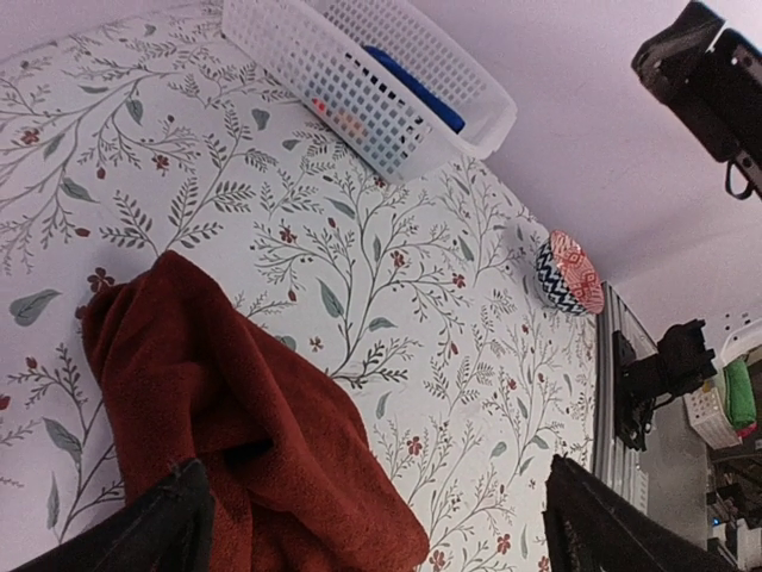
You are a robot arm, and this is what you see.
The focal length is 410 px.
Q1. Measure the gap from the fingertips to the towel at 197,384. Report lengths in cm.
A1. 10.7 centimetres.

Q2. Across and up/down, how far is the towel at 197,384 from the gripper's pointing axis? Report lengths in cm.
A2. Left by 8.1 centimetres, then down by 2.5 centimetres.

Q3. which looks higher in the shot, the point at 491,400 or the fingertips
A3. The point at 491,400.

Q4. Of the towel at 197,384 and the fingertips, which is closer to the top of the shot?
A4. The towel at 197,384.

